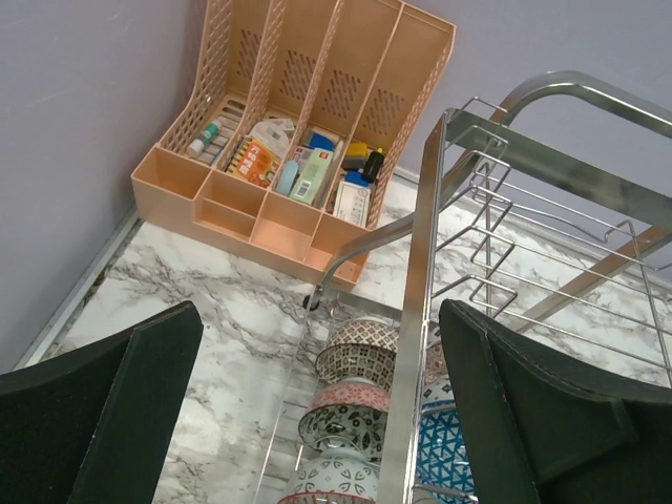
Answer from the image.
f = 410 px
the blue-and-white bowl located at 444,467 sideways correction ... 12 centimetres to the right.
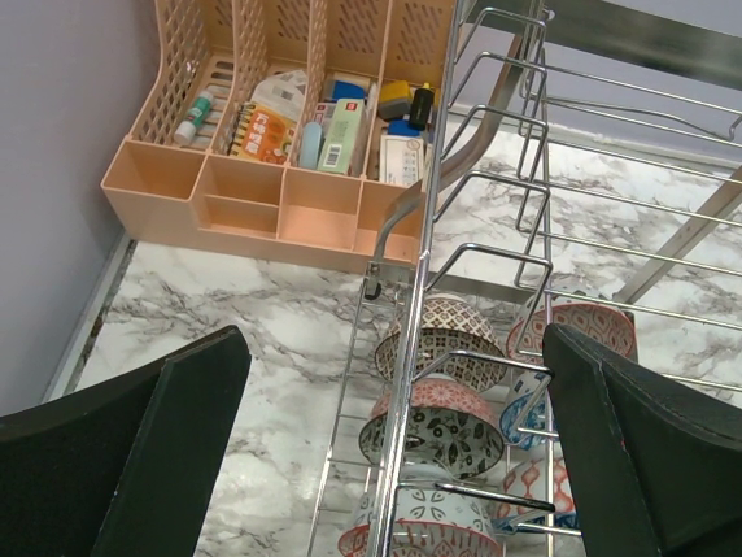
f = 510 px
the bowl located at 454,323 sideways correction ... 4 centimetres to the right.
